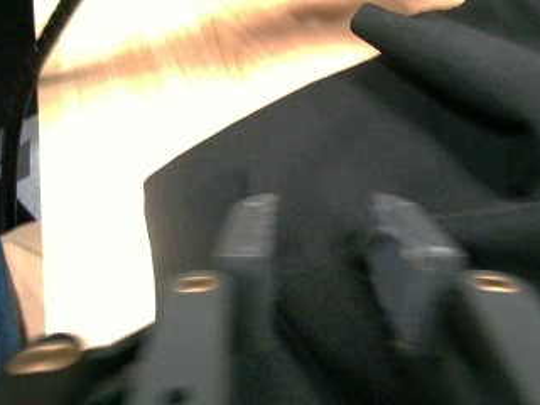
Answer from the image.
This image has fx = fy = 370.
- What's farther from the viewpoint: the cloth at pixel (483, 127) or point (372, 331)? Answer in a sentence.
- Of the cloth at pixel (483, 127) and point (372, 331), the one with the larger depth is the cloth at pixel (483, 127).
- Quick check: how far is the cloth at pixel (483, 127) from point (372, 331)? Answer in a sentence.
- Going straight from the cloth at pixel (483, 127) to point (372, 331) covers 3.7 in.
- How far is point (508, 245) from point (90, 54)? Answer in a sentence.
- The distance of point (508, 245) from point (90, 54) is about 11.1 in.
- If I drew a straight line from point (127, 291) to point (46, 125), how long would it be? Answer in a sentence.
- Point (127, 291) and point (46, 125) sit about 5.7 in from each other.
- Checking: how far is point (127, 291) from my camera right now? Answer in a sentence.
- Point (127, 291) sits 5.7 in from the camera.
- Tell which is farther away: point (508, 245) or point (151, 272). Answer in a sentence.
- In this photo, of point (508, 245) and point (151, 272), the more distant one is point (151, 272).
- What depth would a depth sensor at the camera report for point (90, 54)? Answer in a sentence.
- The z-distance from the camera to point (90, 54) is 10.5 in.
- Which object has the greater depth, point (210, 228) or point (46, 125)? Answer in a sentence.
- Comparing point (210, 228) with point (46, 125), the object at greater depth is point (46, 125).
